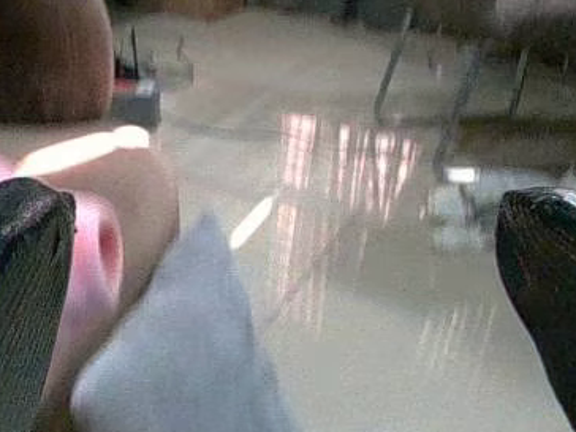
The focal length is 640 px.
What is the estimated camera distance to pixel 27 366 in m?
0.082

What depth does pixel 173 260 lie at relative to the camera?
629 mm

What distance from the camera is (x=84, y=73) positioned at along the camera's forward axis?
0.853m

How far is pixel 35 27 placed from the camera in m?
0.807

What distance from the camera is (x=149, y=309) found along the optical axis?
56.3 cm

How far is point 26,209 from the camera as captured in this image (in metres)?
0.080

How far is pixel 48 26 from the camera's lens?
80.9 cm

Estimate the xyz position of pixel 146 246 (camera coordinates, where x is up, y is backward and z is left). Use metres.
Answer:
(-0.031, -0.663, 0.148)

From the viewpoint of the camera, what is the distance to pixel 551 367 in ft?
0.310

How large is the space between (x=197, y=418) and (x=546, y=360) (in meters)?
0.471

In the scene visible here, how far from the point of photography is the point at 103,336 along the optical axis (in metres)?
0.581

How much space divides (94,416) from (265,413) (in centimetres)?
17.9

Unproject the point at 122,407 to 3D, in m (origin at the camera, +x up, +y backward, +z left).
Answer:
(-0.144, -0.490, 0.126)

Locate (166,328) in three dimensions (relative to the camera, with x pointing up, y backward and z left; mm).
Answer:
(-93, -541, 102)
